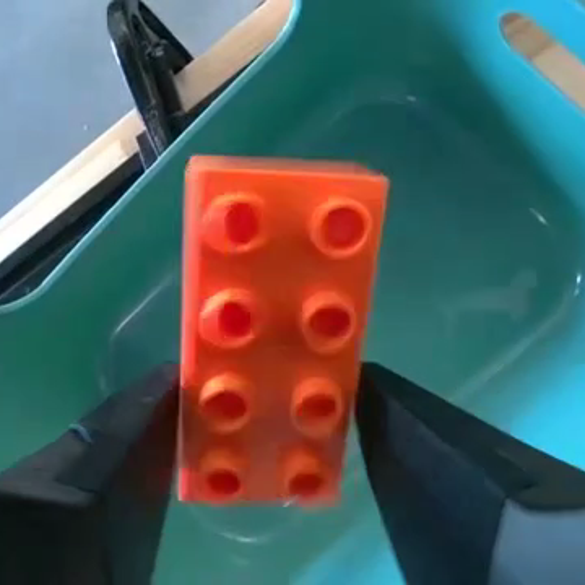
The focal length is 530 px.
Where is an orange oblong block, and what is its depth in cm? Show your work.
Position in the image: (283, 332)
Edges: (183, 328), (363, 334)
Size in pixels = √((363 - 183)² + (334 - 328)²) = 180 px
Actual size ≈ 3.2 cm
Distance from the camera = focal length · actual size / size in pixels = 530 · 3.2 / 180 = 9.4 cm
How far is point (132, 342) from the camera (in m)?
0.233
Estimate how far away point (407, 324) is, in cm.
20.2
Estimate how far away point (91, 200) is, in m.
0.229
